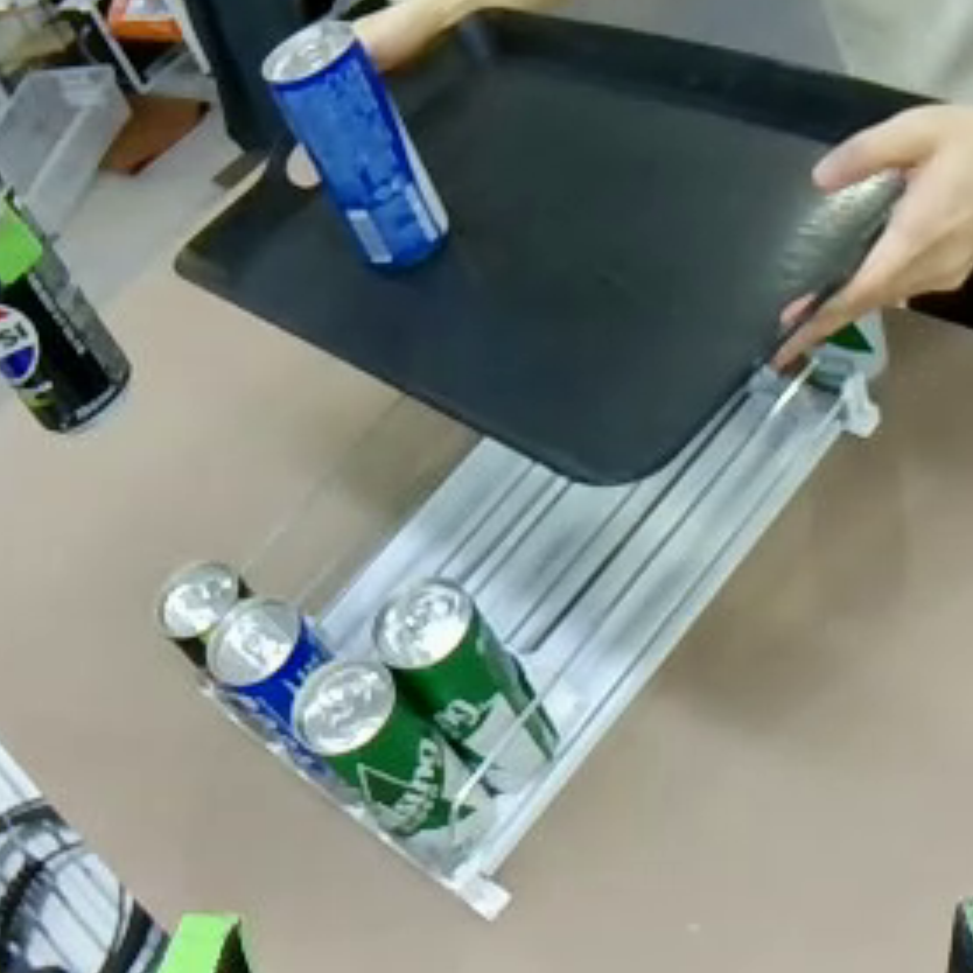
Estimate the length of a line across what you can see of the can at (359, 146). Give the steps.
True span ≈ 4.8 cm
Edges: (321, 166), (402, 125)
Span in pixels = √((402 - 321)² + (166 - 125)²) = 91 px
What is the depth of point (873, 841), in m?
0.605
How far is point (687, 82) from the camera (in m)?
0.708
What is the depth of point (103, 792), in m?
0.757
